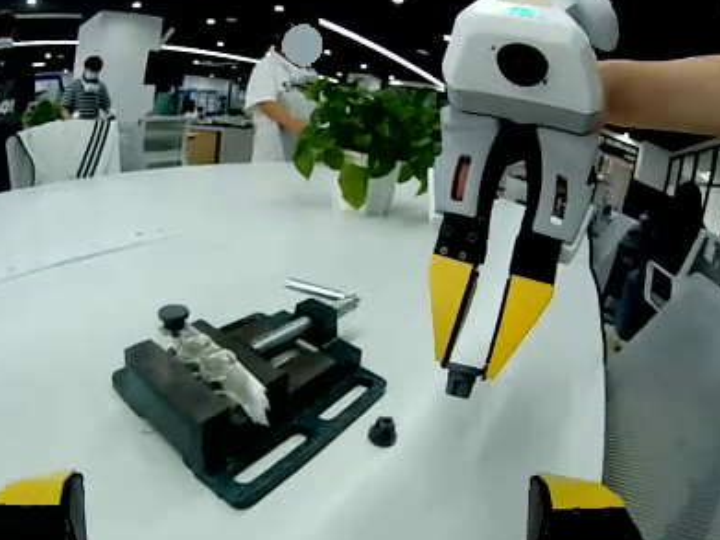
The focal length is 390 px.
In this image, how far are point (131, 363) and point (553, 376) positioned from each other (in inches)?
14.71

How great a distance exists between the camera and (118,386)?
212 millimetres

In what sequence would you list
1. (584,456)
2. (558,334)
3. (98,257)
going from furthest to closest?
(558,334)
(98,257)
(584,456)

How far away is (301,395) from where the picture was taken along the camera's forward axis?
0.760ft

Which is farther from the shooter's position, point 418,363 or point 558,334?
point 558,334

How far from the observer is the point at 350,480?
0.197 metres

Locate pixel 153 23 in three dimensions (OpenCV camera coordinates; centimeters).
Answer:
(-264.5, -357.7, 406.4)

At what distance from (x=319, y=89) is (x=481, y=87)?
72.8 cm

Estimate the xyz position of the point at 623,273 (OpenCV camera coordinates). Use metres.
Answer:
(1.959, -0.036, 2.397)

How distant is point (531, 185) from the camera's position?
18.0 centimetres

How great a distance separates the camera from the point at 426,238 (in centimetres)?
75.8

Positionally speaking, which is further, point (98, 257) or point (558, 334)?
point (558, 334)

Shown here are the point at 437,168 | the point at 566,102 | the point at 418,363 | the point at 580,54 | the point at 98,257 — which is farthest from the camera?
the point at 98,257

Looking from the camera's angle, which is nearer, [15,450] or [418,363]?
[15,450]

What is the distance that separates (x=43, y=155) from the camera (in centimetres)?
79.4

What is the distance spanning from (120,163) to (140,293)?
37.87 inches

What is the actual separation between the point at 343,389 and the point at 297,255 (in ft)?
0.966

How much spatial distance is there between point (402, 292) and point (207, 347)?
1.000 feet

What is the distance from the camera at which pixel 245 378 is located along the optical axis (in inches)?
7.68

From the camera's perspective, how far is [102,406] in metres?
0.198

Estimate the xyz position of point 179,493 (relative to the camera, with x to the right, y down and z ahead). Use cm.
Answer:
(-9.0, 11.4, 16.0)

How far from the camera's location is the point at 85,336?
261 millimetres

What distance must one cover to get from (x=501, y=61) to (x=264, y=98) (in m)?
1.680
